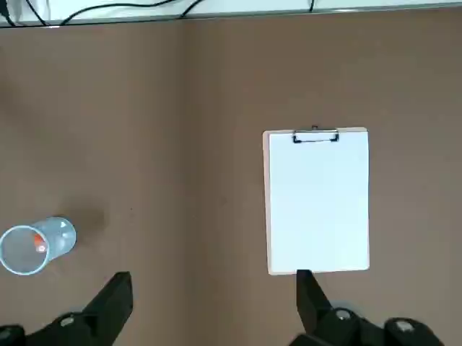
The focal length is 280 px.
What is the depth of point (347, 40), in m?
0.591
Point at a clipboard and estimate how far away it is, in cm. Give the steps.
Pixel: (316, 167)
Edges: (314, 126), (320, 271)
Size in pixels = sqrt((320 - 314)^2 + (271 - 126)^2) = 145 px
True size ≈ 31.6 cm
Distance = focal length * true size / size in pixels = 280 * 31.6 / 145 = 61.0 cm
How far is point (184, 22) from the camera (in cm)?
58.3
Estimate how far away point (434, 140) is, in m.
0.602
